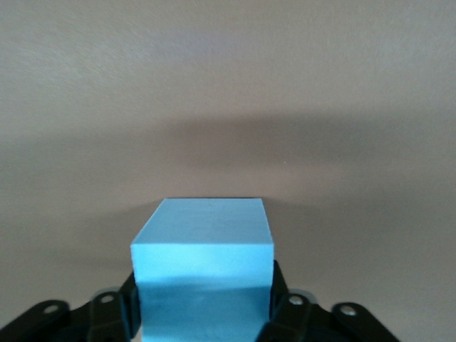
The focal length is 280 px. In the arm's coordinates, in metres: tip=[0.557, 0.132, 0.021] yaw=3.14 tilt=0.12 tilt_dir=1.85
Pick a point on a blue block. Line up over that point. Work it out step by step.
Blue block: pixel (203, 251)
Where the gripper would land: (211, 272)
Error right in the picture ≈ -0.001 m
Error up in the picture ≈ 0.035 m
Picture right, in the arm's axes = (cos(yaw), sin(yaw)) = (cos(3.14), sin(3.14)) = (-1.000, 0.002)
Picture up, in the arm's axes = (-sin(yaw), cos(yaw)) = (-0.002, -1.000)
Move = error right × picture right + error up × picture up = -0.001 × (-1.000, 0.002) + 0.035 × (-0.002, -1.000) = (0.001, -0.035) m
Goal = tip + move = (0.557, 0.132) + (0.001, -0.035) = (0.558, 0.097) m
Length of the move = √(0.001² + (-0.035)²) = 0.035 m
Already lined up (within 0.02 m)? 0.035 ≥ 0.02, so no
